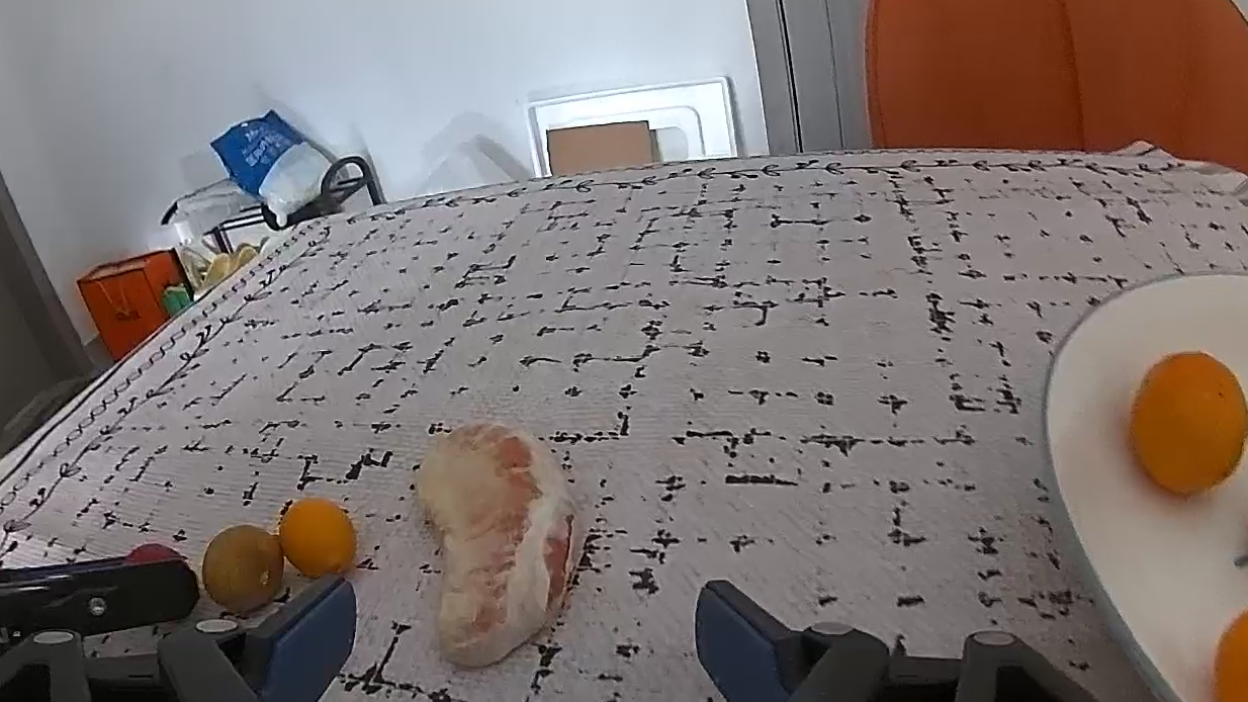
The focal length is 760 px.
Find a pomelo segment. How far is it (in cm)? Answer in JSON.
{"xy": [503, 552], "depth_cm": 19.8}
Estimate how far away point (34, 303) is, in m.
2.332
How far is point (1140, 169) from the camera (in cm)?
31.7
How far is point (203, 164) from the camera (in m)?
2.064
